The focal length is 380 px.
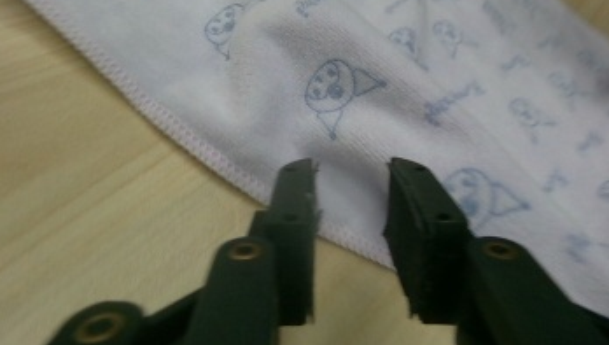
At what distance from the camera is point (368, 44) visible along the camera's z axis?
0.14 metres

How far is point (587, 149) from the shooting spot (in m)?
0.20

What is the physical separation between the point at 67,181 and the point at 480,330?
11.3 cm

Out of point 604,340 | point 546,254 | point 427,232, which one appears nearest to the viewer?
point 604,340

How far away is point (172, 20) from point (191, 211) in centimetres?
7.6

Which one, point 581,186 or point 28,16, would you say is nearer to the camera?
point 28,16

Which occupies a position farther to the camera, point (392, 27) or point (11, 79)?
point (392, 27)

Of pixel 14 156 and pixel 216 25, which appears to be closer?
pixel 14 156

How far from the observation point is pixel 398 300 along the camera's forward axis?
0.13m

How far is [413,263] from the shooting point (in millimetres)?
78

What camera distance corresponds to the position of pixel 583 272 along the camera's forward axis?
130 mm

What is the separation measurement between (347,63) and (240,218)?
0.228 feet

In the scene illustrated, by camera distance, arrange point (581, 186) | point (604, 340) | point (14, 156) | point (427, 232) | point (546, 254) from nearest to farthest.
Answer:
point (604, 340)
point (427, 232)
point (14, 156)
point (546, 254)
point (581, 186)

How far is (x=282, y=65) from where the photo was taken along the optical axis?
5.24 inches

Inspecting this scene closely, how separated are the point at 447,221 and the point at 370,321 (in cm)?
6.1

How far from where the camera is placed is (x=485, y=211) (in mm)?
131

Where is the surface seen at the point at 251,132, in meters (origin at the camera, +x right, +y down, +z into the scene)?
(-0.017, -0.013, 0.119)

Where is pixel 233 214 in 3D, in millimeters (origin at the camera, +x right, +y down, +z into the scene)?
(-22, 13, 120)

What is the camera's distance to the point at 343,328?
0.385 ft

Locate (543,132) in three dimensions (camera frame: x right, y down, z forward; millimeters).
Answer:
(124, -21, 192)

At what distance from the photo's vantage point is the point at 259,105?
0.407ft

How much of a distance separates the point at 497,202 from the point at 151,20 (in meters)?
0.14

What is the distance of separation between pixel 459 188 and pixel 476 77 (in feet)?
0.28
